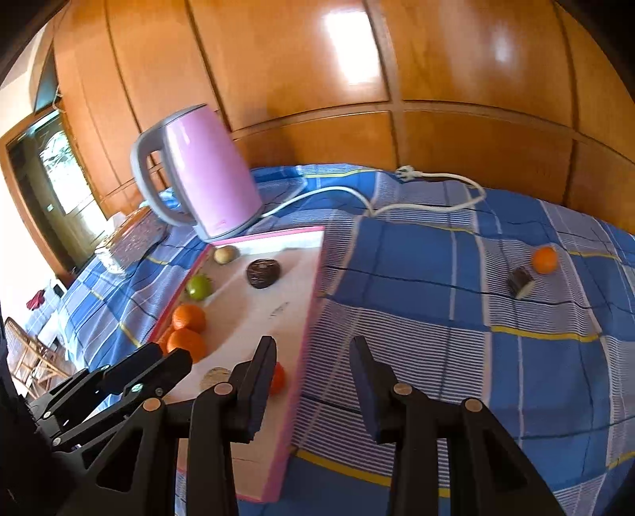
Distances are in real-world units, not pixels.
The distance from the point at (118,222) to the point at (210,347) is 45.7 centimetres.
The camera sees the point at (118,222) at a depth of 44.2 centimetres.
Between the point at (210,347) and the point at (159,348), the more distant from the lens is the point at (210,347).
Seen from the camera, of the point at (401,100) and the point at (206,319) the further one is the point at (401,100).
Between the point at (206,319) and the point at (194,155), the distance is 25.0 centimetres.
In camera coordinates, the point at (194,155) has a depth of 31.5 centimetres.
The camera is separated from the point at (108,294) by 41.4 centimetres.
